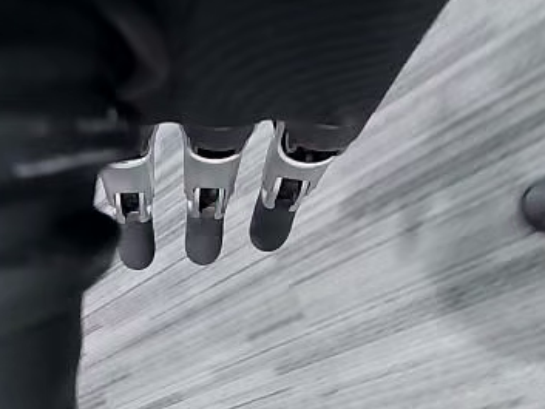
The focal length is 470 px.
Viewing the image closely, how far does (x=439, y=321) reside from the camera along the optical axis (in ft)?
1.917

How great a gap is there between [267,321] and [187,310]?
141 mm

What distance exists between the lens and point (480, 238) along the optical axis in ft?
1.871

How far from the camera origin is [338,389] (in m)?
0.629

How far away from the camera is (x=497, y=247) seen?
56.5 centimetres

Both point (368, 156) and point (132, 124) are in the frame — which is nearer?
point (132, 124)

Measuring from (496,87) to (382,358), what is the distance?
0.328 meters

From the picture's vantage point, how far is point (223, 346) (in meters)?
0.699

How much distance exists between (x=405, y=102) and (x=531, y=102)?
119 millimetres

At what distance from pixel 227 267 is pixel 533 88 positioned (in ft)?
1.333

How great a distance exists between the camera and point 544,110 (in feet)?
1.812

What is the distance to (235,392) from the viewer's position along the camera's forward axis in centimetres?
69.3

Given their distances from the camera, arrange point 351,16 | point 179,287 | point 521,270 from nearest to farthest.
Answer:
point 351,16, point 521,270, point 179,287

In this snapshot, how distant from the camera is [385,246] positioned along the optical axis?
1.991 ft

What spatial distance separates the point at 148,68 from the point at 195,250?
5.40 inches

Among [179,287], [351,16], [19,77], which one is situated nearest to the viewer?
[19,77]

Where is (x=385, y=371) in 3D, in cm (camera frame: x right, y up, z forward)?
(14.2, -21.3, 60.7)

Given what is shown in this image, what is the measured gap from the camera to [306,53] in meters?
0.072

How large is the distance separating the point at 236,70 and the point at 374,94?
0.029 m

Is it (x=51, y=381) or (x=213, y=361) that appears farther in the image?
(x=213, y=361)

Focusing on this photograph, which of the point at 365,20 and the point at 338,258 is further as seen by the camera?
the point at 338,258

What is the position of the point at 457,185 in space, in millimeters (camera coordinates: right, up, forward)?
(200, 16, 580)

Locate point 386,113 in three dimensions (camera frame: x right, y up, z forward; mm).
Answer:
(128, 102, 608)
